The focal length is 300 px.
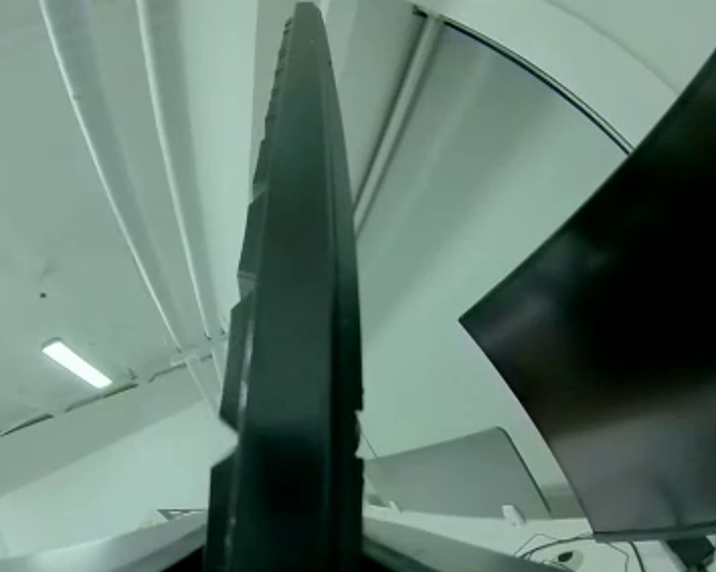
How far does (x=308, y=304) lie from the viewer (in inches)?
2.90

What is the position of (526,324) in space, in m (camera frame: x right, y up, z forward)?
(0.181, -0.034, 0.324)

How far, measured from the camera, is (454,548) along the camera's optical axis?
59 mm

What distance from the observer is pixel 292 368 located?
6.4 cm

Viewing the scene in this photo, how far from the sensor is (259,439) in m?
0.055

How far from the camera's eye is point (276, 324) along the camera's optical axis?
0.070 metres

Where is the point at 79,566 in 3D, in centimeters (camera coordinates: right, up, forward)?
(-5.4, -5.6, 2.8)

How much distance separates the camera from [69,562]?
27mm

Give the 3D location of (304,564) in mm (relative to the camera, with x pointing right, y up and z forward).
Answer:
(-7, -52, 42)

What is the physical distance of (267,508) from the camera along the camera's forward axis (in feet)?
0.154

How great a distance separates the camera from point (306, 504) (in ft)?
0.160

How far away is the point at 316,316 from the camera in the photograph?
0.072m
